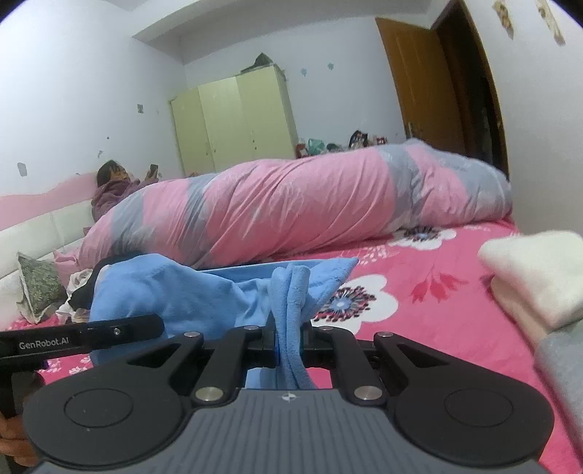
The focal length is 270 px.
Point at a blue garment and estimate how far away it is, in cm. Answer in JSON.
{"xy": [209, 302], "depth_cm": 18.8}
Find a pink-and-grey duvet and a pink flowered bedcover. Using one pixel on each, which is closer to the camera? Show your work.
Pink-and-grey duvet: pixel (254, 211), depth ≈ 75.1 cm
Pink flowered bedcover: pixel (419, 285), depth ≈ 54.2 cm
Depths: 54.2 < 75.1
Closer: pink flowered bedcover
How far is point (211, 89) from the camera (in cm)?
200.6
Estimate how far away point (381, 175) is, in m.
0.74
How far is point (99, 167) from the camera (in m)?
1.40
